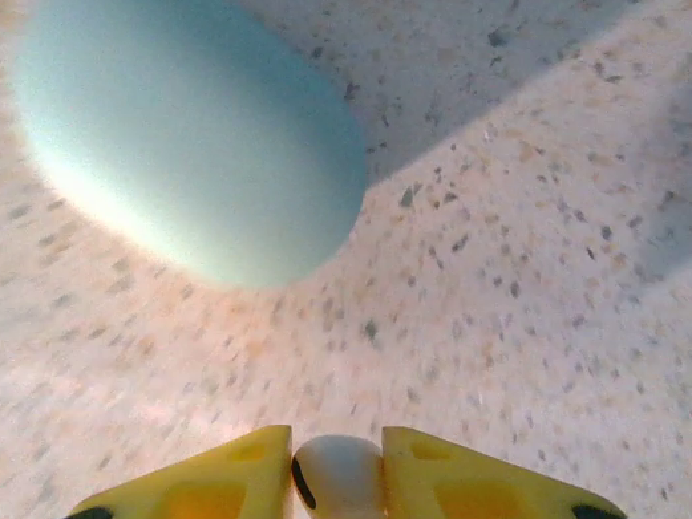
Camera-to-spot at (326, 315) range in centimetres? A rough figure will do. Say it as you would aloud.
twelve centimetres
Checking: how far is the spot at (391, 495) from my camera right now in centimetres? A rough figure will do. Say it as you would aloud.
eight centimetres
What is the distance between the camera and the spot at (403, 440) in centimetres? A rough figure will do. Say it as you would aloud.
eight centimetres
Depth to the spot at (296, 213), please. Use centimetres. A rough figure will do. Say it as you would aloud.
nine centimetres
